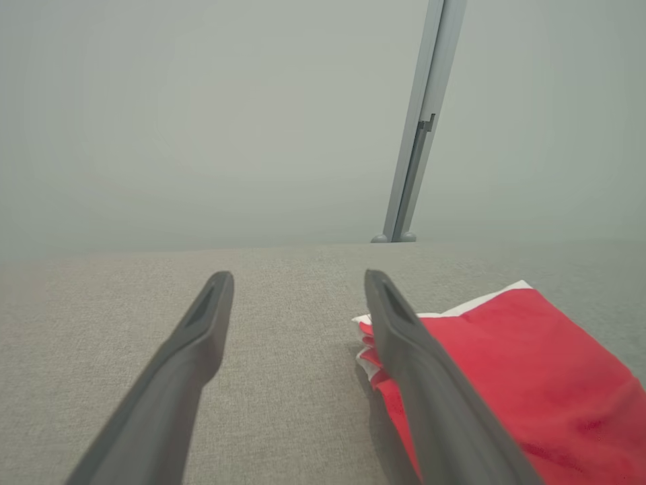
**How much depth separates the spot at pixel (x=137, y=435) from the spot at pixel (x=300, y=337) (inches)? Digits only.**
8.2

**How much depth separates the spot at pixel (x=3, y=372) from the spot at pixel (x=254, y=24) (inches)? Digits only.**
13.1

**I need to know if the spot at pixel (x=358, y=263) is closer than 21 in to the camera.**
yes

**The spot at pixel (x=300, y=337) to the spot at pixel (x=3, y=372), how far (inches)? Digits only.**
8.5

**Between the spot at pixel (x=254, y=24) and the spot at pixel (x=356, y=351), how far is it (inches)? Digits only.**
21.4

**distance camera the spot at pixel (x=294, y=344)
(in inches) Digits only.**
10.0

